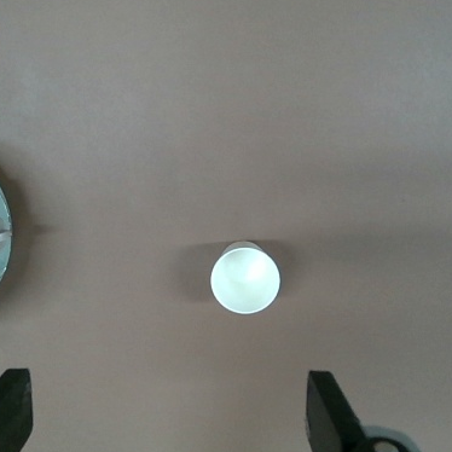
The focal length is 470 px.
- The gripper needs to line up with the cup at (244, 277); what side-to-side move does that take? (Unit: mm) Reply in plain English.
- The lateral move that lines the hand up with the cup at (244, 277) is 60 millimetres to the right.
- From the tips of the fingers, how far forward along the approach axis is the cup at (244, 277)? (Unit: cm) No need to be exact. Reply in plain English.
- Along the tool axis, the cup at (244, 277) sits beyond the tool tip by 35 centimetres.
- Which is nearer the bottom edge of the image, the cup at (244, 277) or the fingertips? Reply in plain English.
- The fingertips are nearer the bottom of the image than the cup at (244, 277).
